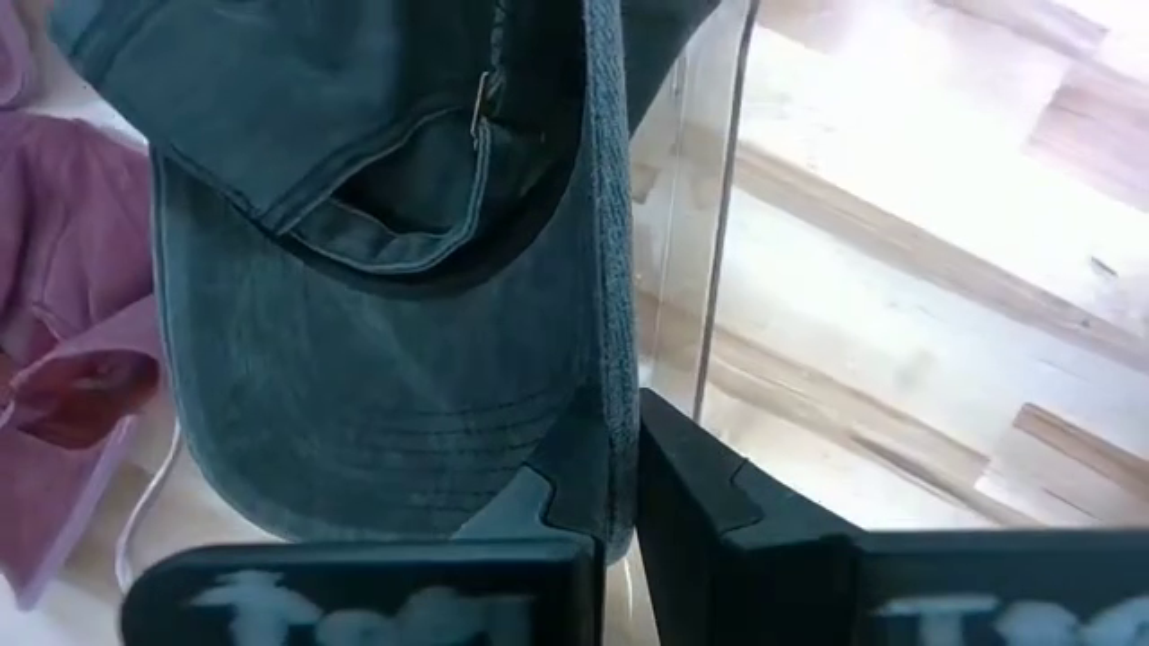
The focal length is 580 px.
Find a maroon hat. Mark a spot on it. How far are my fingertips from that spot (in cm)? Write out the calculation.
Where the fingertips would meet: at (629, 419), depth ≈ 10.9 cm
Maroon hat: at (78, 302), depth ≈ 27.6 cm
Forward = object depth - fingertip depth = 27.6 - 10.9 = 16.7 cm
Right of the fingertips ≈ -24.7 cm
Down from the fingertips ≈ -2.7 cm
Total distance = √(forward² + right² + down²) = √(16.7² + (-24.7)² + (-2.7)²) = 29.9 cm
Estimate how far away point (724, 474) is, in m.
0.071
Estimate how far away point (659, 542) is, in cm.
8.1
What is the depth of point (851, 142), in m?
0.242
